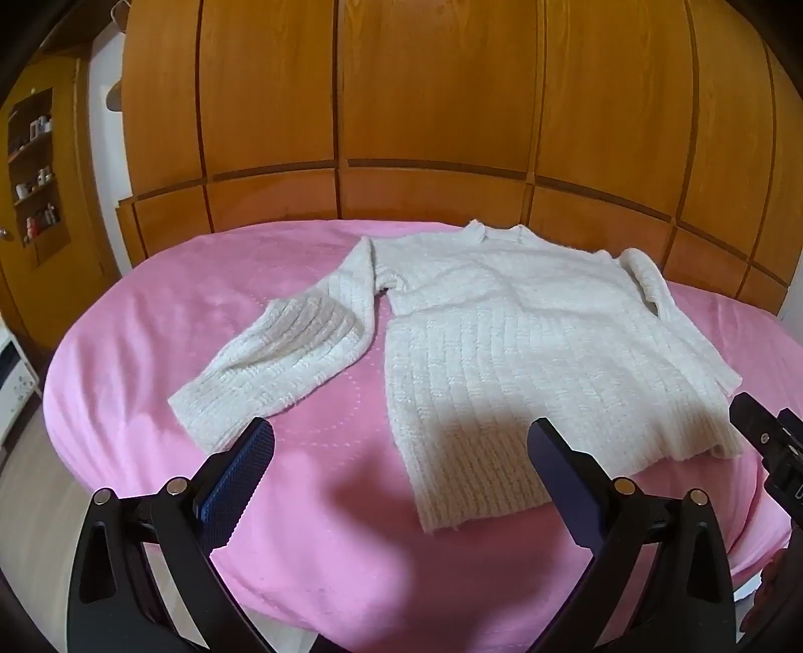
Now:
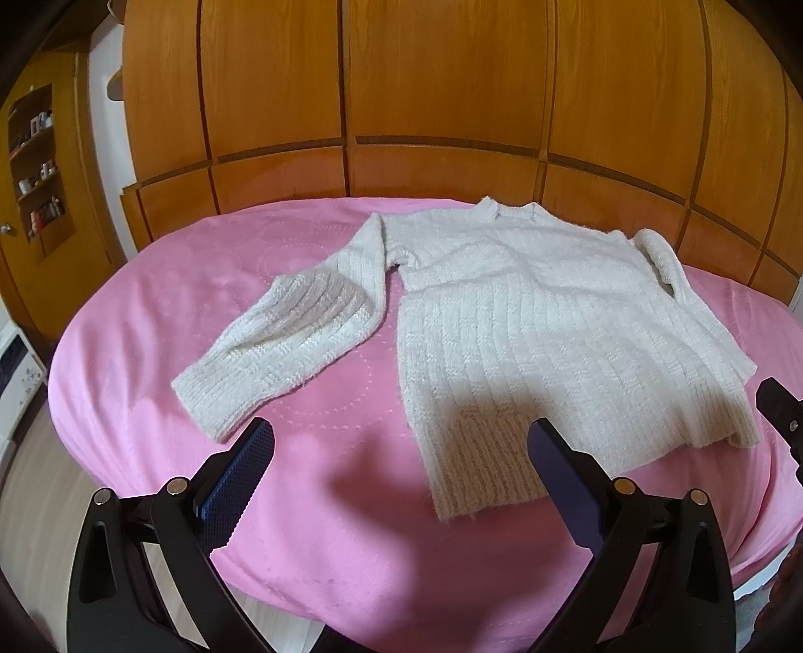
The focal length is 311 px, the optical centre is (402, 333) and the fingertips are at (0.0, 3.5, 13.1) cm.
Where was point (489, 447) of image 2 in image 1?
[471, 464]
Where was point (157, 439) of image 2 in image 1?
[154, 453]
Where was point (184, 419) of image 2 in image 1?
[181, 435]
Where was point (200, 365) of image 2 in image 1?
[196, 384]
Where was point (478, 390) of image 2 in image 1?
[461, 410]
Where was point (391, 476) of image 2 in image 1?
[384, 487]
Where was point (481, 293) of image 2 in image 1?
[465, 317]
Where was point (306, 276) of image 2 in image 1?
[299, 300]
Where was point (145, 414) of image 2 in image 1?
[142, 428]
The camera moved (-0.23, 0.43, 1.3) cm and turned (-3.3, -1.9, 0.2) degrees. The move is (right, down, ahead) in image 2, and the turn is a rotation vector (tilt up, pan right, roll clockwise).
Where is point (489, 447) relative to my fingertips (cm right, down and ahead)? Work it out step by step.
Same point in image 1: (471, 464)
Lens distortion: small
Corrected for the turn = (471, 464) rotated by (3.3, 1.9, -0.2) degrees = (481, 444)
Disparity in x = 481 - 489 = -8 px, too small to triangulate
Depth by eye: about 19.2 cm
Right of the camera: about 5.8 cm
Down from the camera: about 7.6 cm
From the fingertips = (right, down, depth) - fingertips = (5.8, 7.6, 19.2) - (0.0, 3.5, 13.1) = (5.8, 4.1, 6.1) cm
Would closing now pinch that exact spot? no
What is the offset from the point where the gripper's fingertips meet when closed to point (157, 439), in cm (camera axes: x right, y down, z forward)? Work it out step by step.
Same point in image 1: (154, 453)
Lens distortion: too large to triangulate
Depth by eye: about 18.9 cm
Right of the camera: about -20.5 cm
Down from the camera: about 8.8 cm
From the fingertips = (right, down, depth) - fingertips = (-20.5, 8.8, 18.9) - (0.0, 3.5, 13.1) = (-20.5, 5.3, 5.8) cm
Would closing now pinch that exact spot? no
